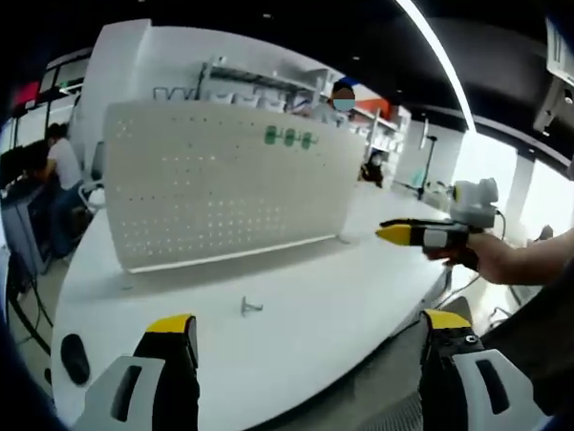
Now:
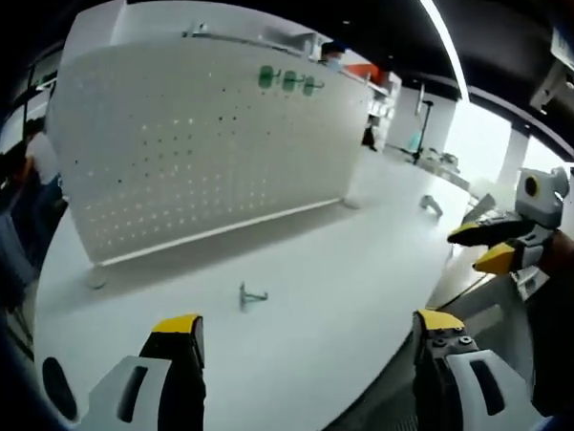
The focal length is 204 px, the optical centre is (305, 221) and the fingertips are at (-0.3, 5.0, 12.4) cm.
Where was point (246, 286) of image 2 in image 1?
[247, 298]
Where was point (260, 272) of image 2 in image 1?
[263, 290]
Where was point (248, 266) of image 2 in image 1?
[253, 284]
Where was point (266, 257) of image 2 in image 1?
[267, 279]
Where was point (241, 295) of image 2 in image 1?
[242, 306]
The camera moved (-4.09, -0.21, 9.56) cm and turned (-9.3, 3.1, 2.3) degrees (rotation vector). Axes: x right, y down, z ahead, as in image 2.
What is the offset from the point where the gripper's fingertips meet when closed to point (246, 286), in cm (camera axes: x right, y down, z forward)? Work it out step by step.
Same point in image 1: (247, 298)
Lens distortion: too large to triangulate
Estimated depth: about 30.4 cm
Right of the camera: about -9.4 cm
Down from the camera: about 10.4 cm
Offset = (right, down, depth) - fingertips = (-9.4, 10.4, 30.4) - (-0.3, 5.0, 12.4) = (-9.1, 5.4, 18.0) cm
Between the fingers? no
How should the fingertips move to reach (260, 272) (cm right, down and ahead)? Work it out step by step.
Same point in image 1: (263, 290)
Lens distortion: too large to triangulate
Estimated depth: about 33.5 cm
Right of the camera: about -7.8 cm
Down from the camera: about 8.9 cm
Offset = (right, down, depth) - fingertips = (-7.8, 8.9, 33.5) - (-0.3, 5.0, 12.4) = (-7.5, 3.9, 21.1) cm
Between the fingers? no
